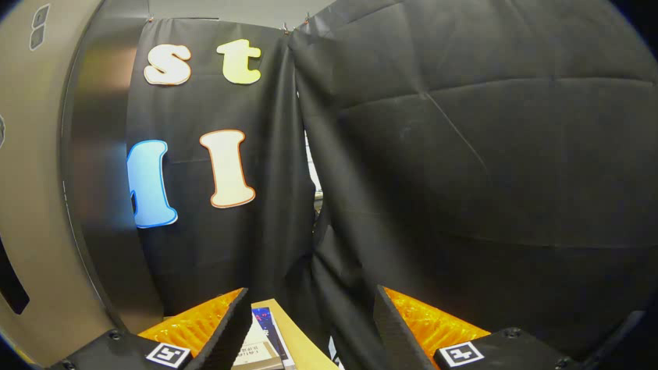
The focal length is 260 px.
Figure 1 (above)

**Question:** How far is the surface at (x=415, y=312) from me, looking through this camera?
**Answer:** 10.9 cm

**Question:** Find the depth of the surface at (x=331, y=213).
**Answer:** 93.4 cm

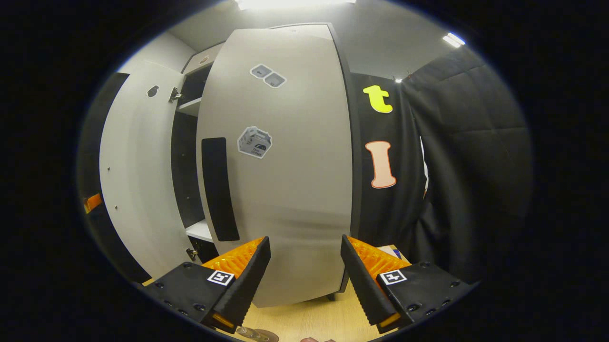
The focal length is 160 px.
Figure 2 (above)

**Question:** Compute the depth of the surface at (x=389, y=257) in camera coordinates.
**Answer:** 8.7 cm

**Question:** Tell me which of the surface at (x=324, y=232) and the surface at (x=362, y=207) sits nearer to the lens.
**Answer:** the surface at (x=324, y=232)

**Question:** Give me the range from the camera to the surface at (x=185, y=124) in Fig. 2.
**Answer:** 38.3 cm

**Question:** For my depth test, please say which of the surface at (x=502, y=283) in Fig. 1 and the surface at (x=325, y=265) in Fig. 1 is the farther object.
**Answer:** the surface at (x=325, y=265) in Fig. 1

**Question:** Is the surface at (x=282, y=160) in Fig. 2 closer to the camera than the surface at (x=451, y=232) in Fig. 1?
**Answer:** yes

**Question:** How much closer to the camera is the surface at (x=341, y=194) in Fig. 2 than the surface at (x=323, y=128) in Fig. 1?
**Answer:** 66.3 cm

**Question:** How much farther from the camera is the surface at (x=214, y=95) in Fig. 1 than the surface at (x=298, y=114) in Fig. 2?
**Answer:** 62.1 cm

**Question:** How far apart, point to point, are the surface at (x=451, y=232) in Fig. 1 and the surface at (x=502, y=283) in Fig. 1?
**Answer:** 19.8 cm

